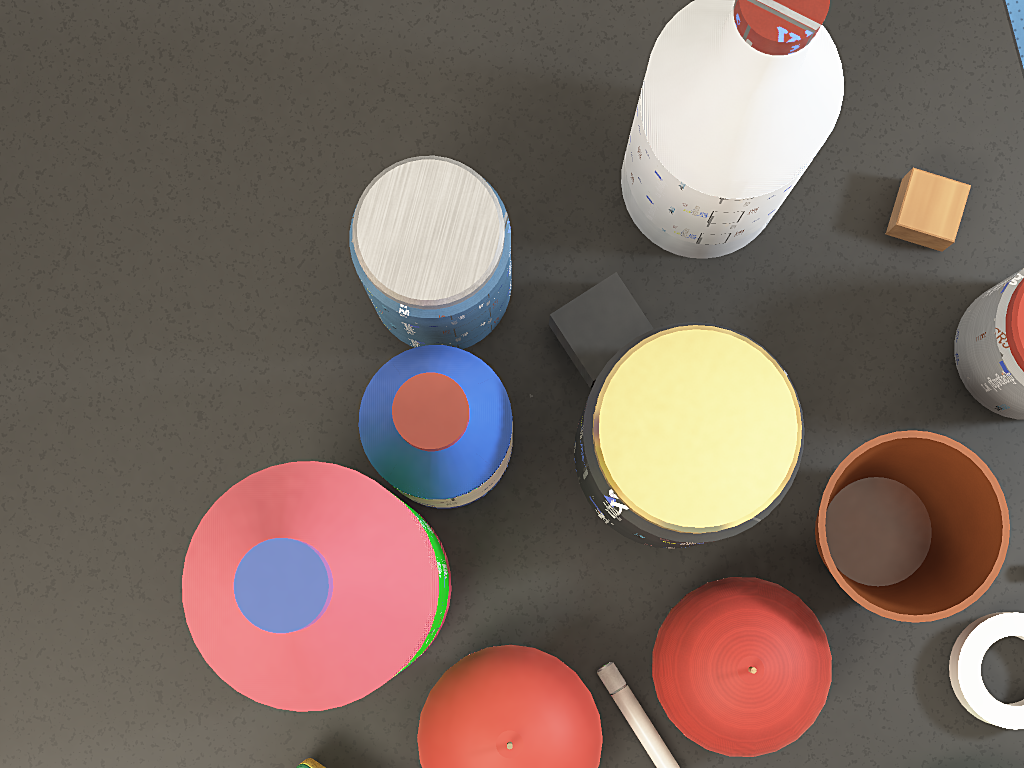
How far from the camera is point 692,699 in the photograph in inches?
34.68

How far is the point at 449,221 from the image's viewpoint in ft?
2.676

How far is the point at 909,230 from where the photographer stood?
94.2cm

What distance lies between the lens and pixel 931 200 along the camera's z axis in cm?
93.9

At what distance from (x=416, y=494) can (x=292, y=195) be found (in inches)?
7.81

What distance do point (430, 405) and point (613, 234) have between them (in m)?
0.207

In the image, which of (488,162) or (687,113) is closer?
(687,113)

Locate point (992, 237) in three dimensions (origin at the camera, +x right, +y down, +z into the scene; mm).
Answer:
(228, -69, 966)

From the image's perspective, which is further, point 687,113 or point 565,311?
point 565,311

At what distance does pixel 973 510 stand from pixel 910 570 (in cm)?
6.5

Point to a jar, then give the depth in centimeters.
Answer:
[688, 436], 80.6 centimeters

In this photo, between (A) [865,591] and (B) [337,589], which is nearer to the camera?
(B) [337,589]

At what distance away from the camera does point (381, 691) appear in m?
0.945

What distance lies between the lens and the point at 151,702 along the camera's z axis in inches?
37.19

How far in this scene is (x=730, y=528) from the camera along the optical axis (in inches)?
32.25

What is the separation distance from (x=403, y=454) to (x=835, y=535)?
23.7 centimetres

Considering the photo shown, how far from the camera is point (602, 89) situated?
0.973m

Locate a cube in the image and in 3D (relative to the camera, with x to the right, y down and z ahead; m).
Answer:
(598,325), at (0.039, -0.027, 0.925)

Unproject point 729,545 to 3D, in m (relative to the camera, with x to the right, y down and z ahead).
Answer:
(0.102, 0.075, 0.951)
